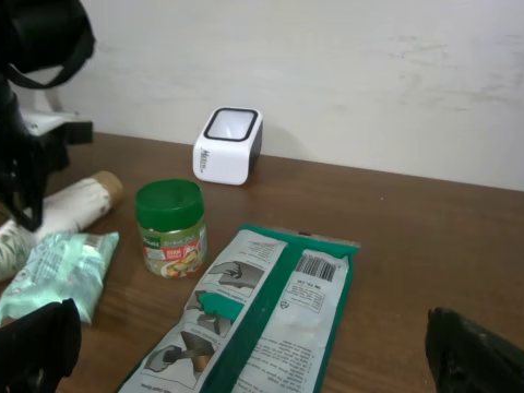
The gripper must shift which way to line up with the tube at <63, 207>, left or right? Left
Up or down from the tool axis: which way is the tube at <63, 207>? Down
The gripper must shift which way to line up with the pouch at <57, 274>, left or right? Left
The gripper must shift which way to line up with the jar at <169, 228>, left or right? Left
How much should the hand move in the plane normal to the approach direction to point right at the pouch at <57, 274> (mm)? 172 millimeters left; 128 millimeters down
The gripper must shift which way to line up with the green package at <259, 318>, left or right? Right
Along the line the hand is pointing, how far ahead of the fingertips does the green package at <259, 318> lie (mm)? 157 millimeters
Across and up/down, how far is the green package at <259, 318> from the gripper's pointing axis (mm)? 11 millimeters right; 147 millimeters down
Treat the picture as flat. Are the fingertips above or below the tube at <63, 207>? Below
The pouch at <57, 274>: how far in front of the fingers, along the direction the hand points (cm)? 18.9 centimeters
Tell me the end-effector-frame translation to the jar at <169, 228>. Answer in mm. 71 millimeters left; 95 millimeters down; 216 millimeters forward
